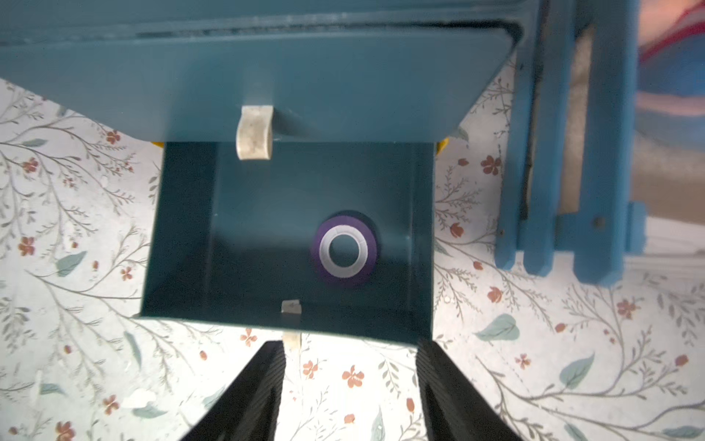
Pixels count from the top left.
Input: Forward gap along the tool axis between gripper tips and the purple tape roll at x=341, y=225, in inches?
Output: About 4.7 in.
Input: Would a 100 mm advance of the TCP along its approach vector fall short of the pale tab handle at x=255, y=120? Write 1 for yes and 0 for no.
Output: 0
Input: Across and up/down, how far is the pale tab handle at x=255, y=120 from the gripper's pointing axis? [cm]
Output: Left: 4.1 cm, up: 7.5 cm.
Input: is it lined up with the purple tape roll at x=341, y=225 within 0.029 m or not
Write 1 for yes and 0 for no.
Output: 1
